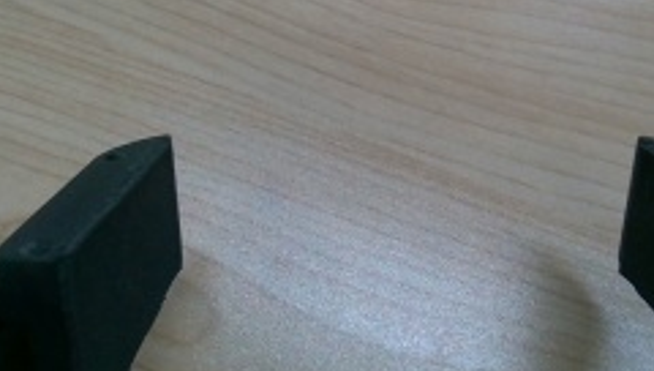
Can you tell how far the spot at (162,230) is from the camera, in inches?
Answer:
about 3.8 in
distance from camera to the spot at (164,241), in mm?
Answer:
about 97 mm
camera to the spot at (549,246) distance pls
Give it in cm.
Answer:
about 13.6 cm
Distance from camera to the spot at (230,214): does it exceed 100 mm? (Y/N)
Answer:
Y
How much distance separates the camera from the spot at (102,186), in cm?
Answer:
about 8.4 cm
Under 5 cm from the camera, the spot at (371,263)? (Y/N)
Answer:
N
